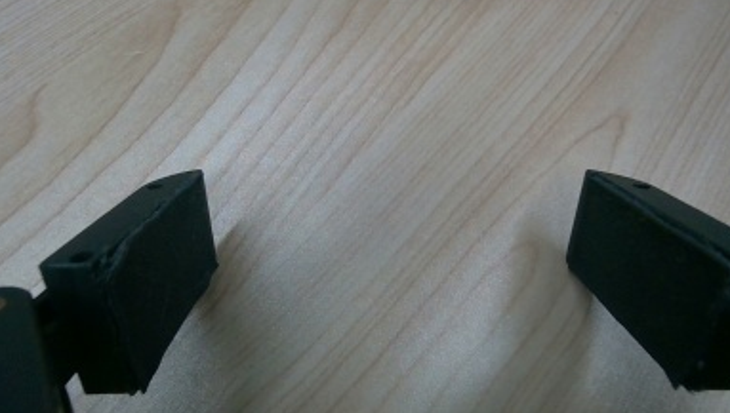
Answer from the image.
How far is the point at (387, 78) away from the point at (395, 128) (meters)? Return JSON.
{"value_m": 0.018}
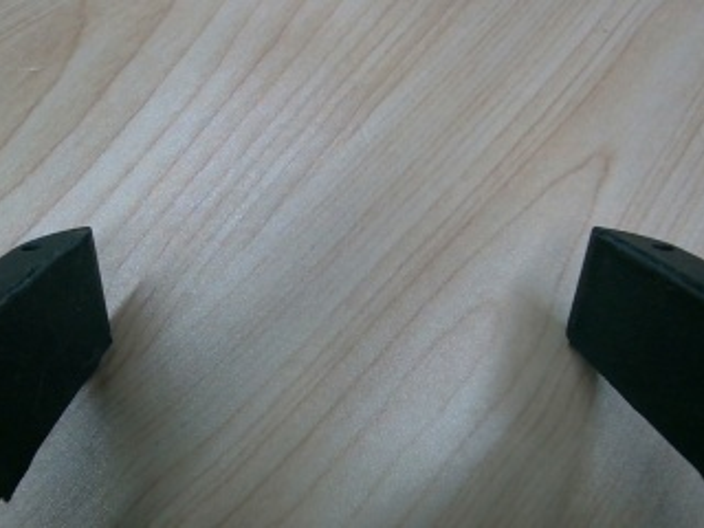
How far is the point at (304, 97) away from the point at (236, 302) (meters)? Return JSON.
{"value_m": 0.056}
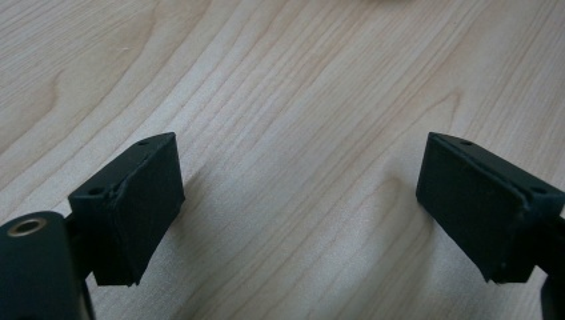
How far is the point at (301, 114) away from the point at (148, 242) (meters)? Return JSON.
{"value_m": 0.073}
